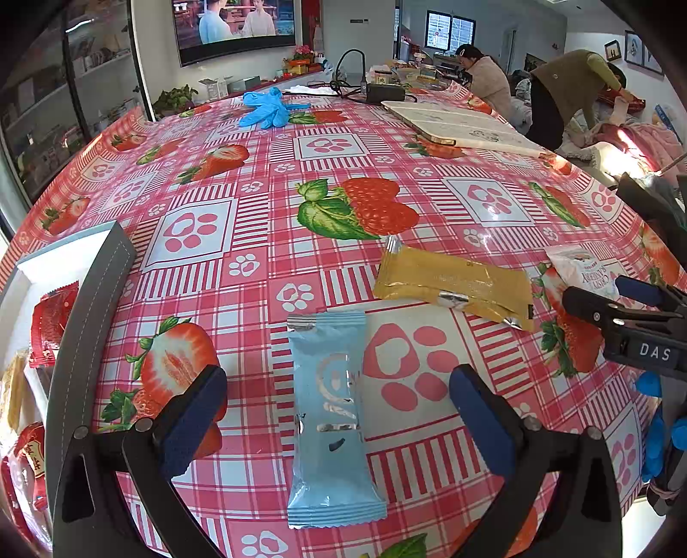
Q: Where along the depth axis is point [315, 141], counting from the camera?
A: The range from the camera to point [315, 141] is 10.2 in.
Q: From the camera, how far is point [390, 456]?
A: The distance from the camera to point [390, 456] is 3.6 in.
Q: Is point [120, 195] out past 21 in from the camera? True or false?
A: false
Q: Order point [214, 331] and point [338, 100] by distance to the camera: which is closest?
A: Measured from the camera, the closer of point [214, 331] and point [338, 100] is point [214, 331].
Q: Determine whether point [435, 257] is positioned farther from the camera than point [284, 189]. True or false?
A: false
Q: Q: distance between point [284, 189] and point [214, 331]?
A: Measured point to point, point [284, 189] and point [214, 331] are 5.0 in apart.
